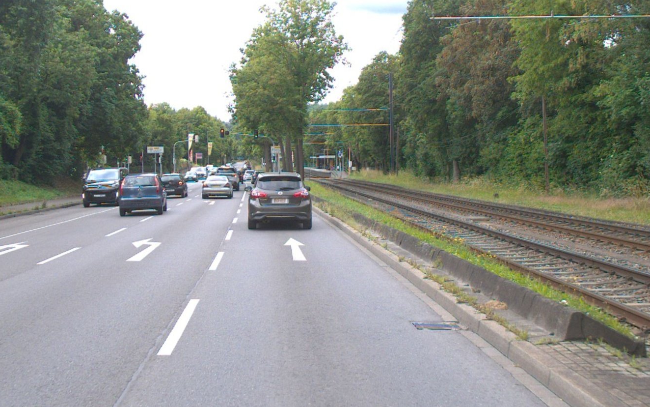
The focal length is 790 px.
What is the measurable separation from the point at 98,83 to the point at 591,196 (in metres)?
34.4

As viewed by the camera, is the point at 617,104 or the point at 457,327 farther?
the point at 617,104

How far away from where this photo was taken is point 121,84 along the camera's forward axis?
5922 cm

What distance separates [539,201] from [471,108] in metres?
20.7

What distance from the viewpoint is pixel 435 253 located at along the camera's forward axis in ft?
40.7

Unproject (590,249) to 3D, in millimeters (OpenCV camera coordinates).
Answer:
(5423, 899, 16486)

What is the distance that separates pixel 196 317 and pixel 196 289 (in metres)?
2.02

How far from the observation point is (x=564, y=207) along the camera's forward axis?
3001cm

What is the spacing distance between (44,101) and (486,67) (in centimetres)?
2693

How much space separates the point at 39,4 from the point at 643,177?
25755mm

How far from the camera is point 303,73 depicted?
64117mm

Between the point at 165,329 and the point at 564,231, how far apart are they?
15808 mm

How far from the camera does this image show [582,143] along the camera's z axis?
116 ft

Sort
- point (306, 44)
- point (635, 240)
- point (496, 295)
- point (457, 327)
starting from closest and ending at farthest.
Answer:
point (457, 327) < point (496, 295) < point (635, 240) < point (306, 44)

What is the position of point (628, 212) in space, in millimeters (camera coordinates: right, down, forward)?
(9340, 260, 24786)

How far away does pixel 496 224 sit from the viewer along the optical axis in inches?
959

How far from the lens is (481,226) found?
22.3 m

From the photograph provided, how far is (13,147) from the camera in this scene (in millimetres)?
44372

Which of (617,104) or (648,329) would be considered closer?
(648,329)

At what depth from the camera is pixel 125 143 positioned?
209 ft

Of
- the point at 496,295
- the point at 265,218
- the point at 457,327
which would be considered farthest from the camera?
the point at 265,218

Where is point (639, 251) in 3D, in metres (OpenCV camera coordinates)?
(6.23, 0.90, 16.00)

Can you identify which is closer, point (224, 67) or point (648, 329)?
point (648, 329)
